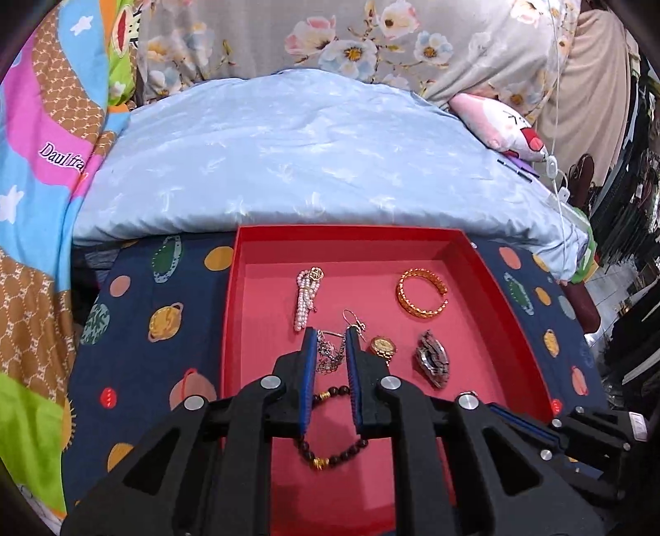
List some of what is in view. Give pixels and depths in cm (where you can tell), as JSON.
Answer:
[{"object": "gold bangle", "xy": [422, 292]}, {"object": "silver dangling earring", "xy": [330, 355]}, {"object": "red tray", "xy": [450, 252], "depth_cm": 27.8}, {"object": "pearl bracelet", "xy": [306, 297]}, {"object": "pale blue quilt", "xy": [297, 165], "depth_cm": 32.6}]

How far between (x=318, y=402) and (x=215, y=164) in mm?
315

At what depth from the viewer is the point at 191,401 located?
6.5cm

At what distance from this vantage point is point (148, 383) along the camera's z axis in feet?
0.497

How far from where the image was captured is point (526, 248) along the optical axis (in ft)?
1.205

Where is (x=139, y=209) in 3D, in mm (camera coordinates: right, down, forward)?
(-221, -68, 228)

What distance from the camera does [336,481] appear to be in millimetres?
128

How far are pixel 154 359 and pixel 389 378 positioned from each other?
19.4cm

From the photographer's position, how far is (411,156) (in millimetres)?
426

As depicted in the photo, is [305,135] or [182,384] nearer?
[182,384]

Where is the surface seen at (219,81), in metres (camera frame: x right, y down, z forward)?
(-0.395, -0.664, 0.657)

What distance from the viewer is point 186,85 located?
67.0cm

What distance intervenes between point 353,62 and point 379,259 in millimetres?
899

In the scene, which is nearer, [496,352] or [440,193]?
[496,352]

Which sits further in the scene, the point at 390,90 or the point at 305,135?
the point at 390,90

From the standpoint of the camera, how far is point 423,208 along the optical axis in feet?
0.999

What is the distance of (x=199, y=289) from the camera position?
221 mm

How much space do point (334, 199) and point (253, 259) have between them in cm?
11.4
